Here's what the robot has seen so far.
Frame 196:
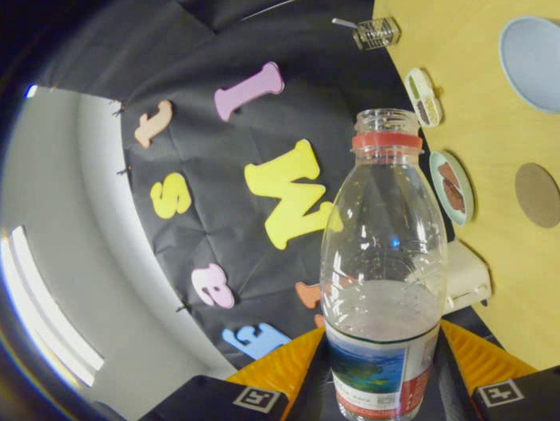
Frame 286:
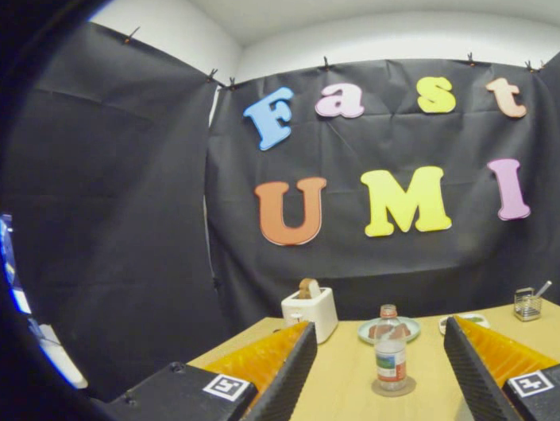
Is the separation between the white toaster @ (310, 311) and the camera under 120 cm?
Yes
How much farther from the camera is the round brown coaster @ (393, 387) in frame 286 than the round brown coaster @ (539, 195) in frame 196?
17.4 cm
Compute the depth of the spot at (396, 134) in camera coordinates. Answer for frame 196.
Approx. 9.4 cm
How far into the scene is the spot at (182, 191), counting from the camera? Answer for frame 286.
Approx. 112.3 cm
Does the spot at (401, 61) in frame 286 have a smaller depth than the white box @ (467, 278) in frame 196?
No
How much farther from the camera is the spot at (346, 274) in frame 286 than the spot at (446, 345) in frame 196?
87.9 cm
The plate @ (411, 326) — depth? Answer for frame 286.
Approx. 68.8 cm
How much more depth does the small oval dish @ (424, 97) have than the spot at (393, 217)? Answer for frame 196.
Approx. 35.2 cm
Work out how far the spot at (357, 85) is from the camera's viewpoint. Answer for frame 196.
Approx. 74.9 cm
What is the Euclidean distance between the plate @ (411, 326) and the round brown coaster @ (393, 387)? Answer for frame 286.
Approx. 38.3 cm
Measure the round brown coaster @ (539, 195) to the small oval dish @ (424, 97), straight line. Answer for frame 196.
Approx. 36.4 cm
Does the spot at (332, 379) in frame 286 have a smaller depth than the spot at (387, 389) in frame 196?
No
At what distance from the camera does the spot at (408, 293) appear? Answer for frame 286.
Approx. 85.4 cm
